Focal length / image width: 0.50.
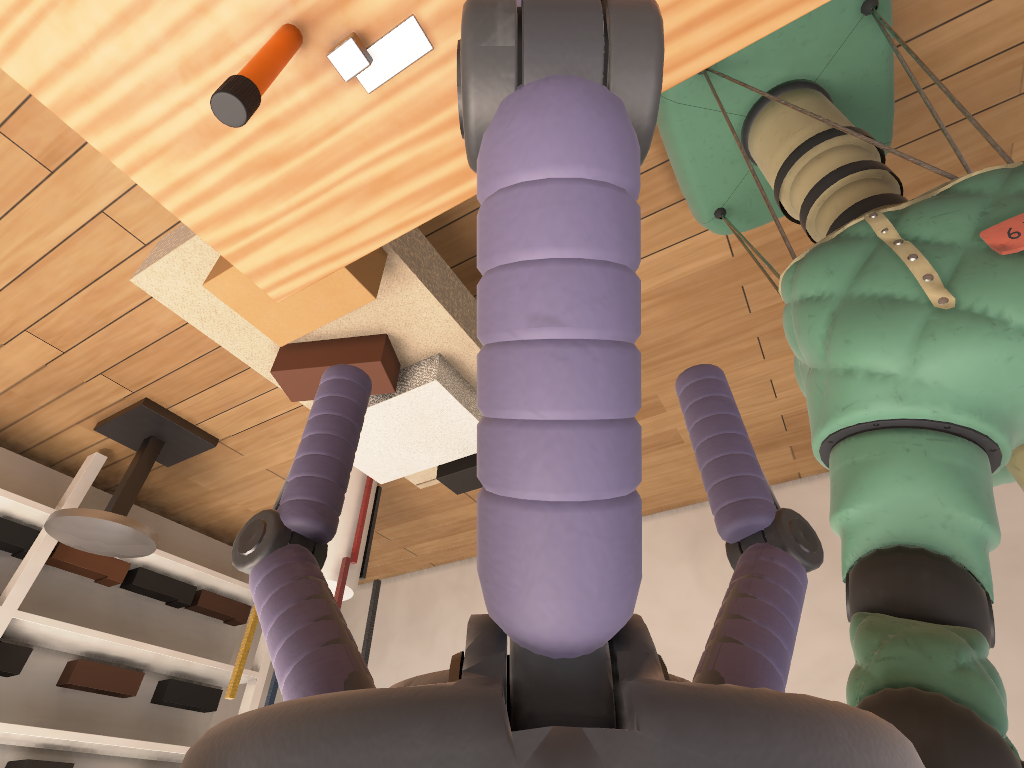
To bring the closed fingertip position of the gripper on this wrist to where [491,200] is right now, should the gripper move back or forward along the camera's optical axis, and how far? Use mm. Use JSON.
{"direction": "back", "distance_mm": 88}

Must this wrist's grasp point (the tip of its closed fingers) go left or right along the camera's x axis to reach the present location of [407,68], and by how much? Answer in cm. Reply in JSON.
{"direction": "left", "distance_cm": 9.1}

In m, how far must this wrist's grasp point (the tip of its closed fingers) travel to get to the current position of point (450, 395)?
1.13

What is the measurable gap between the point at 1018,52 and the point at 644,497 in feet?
6.83

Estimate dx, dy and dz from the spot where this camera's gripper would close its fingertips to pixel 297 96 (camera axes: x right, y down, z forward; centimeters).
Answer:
(-19.0, -22.8, 32.8)

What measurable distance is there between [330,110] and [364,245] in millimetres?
140

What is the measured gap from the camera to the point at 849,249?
633mm

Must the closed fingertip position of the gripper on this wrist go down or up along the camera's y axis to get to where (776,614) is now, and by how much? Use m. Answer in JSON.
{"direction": "down", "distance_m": 0.064}

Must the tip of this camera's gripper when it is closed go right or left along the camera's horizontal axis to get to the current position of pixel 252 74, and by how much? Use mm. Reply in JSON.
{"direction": "left", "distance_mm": 175}

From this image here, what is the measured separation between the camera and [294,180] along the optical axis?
0.52 meters

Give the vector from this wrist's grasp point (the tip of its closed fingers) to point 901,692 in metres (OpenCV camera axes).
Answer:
(0.282, 0.248, 0.257)

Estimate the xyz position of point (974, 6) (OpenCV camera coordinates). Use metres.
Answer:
(0.982, -0.802, 1.118)

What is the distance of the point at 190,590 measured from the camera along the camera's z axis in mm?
2595

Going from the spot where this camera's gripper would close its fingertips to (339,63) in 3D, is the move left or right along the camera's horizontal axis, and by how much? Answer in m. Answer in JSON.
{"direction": "left", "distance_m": 0.143}

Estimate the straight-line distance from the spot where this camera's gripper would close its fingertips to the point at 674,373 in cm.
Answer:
196.5

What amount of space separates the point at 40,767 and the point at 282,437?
4.555ft

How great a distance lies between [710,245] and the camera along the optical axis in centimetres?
156.7

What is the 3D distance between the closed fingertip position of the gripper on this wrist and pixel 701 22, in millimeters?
416

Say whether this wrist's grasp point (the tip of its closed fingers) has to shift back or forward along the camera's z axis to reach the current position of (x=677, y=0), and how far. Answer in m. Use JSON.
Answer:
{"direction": "forward", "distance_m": 0.275}

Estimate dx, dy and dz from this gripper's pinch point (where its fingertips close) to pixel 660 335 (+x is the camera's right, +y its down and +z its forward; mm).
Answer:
(517, -149, 1717)
